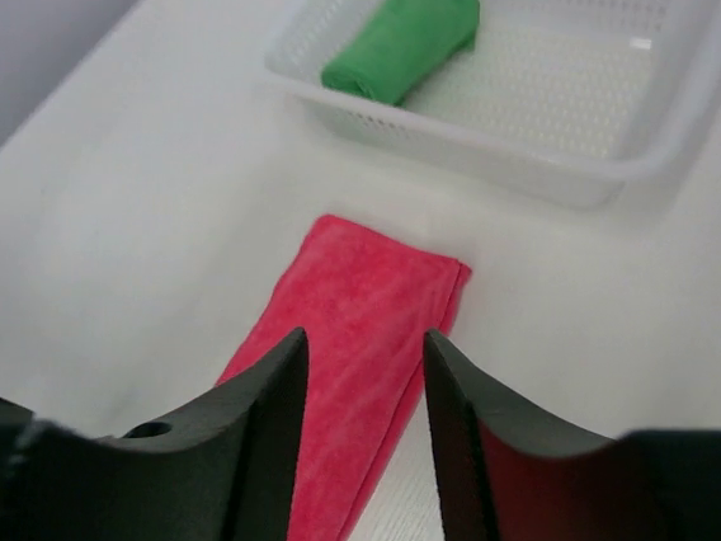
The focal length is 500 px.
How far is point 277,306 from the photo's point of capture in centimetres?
42.8

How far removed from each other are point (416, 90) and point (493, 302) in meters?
0.243

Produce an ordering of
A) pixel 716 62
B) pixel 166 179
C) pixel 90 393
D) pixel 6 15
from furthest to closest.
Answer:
1. pixel 6 15
2. pixel 166 179
3. pixel 90 393
4. pixel 716 62

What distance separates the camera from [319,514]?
34.7 centimetres

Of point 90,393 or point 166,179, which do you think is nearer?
point 90,393

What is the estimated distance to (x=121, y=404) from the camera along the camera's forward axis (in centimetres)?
44.1

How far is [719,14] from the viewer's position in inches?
14.38

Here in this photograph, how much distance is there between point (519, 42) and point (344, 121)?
8.09 inches

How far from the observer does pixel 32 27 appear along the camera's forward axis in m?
0.676

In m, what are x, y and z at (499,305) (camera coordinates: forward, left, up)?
(0.391, -0.108, -0.027)

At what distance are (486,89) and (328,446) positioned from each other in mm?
365

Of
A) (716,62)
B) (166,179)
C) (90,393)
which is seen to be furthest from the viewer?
(166,179)

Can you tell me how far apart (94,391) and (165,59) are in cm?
43.2

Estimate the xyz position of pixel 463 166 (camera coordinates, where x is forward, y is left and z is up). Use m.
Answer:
(0.431, -0.088, 0.090)

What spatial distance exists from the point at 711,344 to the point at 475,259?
178 millimetres

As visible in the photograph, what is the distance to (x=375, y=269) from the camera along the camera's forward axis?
41.6 cm

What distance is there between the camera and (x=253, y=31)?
62.7cm

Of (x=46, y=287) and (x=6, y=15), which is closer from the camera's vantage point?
(x=46, y=287)

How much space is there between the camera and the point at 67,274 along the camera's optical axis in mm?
525

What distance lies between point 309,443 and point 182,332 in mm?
169

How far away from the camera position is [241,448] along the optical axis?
0.071 meters

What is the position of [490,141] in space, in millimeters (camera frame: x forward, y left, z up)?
(351, -91, 91)

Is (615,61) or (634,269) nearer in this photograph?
(634,269)
